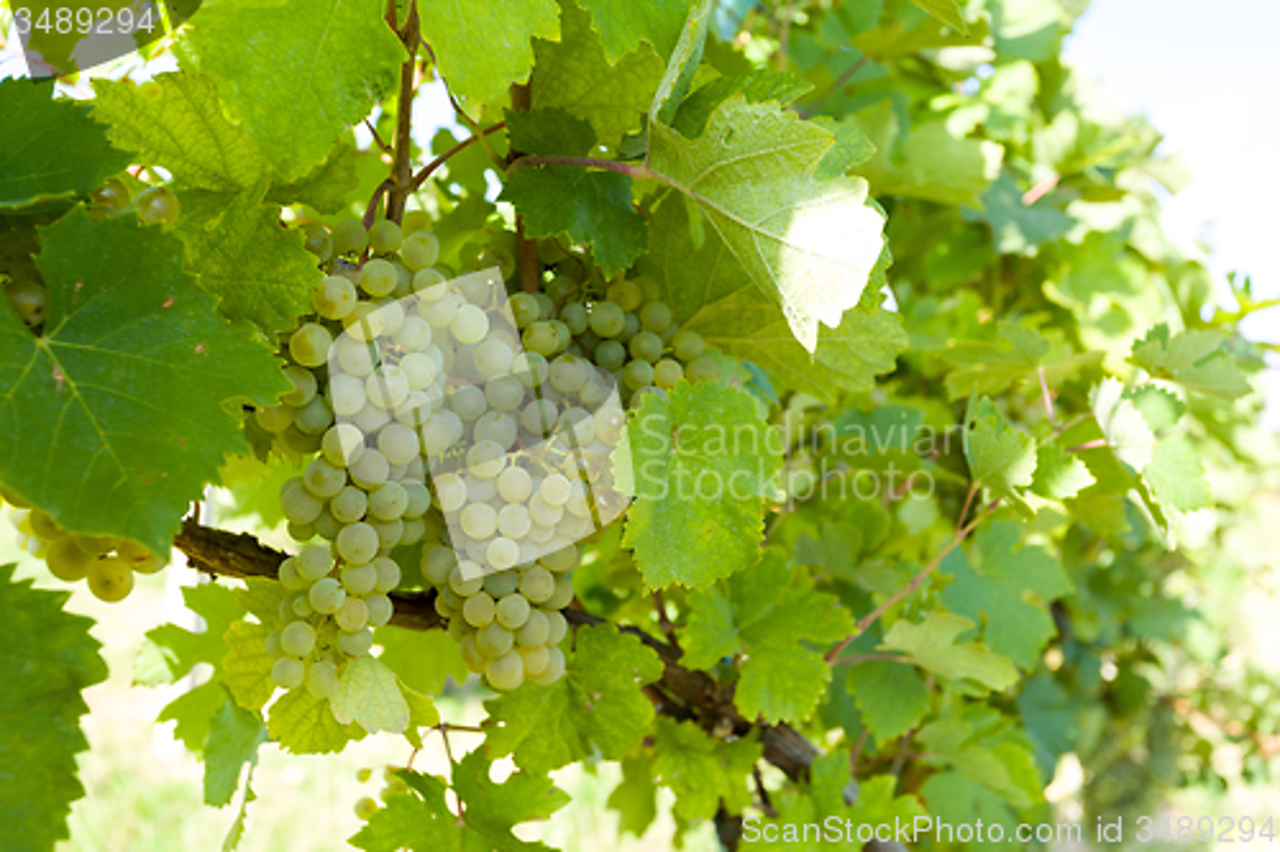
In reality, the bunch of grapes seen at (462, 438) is 120 mm wide.
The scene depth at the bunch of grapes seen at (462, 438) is 382 mm.
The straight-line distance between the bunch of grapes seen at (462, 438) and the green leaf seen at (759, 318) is 129 mm.
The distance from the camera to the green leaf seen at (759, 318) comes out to 438 mm.
